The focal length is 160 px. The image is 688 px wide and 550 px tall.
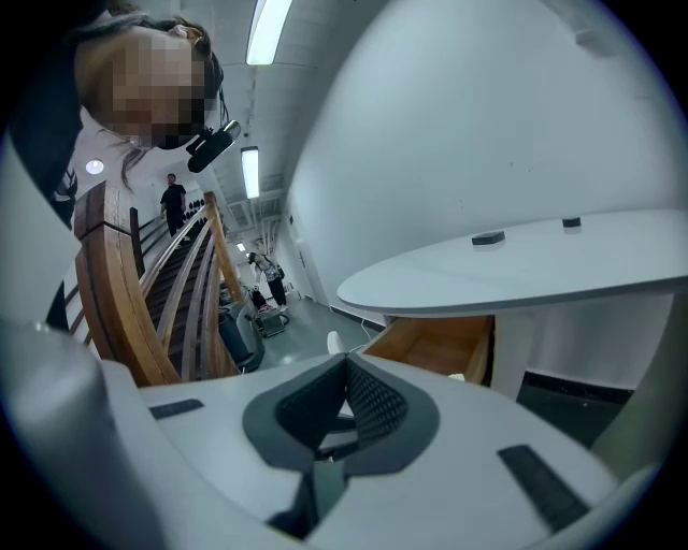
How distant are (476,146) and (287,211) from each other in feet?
11.306

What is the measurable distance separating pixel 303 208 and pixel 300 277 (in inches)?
87.40

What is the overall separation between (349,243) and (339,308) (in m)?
1.246

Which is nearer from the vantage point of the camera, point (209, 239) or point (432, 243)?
point (432, 243)

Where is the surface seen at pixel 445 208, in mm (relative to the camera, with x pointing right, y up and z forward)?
(452, 299, 664)

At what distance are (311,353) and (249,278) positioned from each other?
3.406m

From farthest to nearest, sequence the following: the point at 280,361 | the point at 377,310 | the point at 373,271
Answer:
the point at 280,361 → the point at 373,271 → the point at 377,310

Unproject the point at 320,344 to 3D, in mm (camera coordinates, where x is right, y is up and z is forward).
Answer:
(-316, -819, 1768)

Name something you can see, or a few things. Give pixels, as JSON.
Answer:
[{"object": "drawer", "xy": [441, 345]}]

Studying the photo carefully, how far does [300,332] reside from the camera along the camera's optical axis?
2.249 metres

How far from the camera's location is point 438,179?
0.638 m

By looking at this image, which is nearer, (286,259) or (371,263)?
(371,263)

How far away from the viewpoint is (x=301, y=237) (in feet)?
9.685

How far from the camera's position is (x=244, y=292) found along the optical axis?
8.114 feet

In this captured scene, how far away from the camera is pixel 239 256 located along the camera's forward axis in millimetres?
3920

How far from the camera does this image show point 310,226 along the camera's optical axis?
7.732ft

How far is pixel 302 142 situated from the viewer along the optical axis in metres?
1.632

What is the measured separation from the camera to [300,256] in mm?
3470
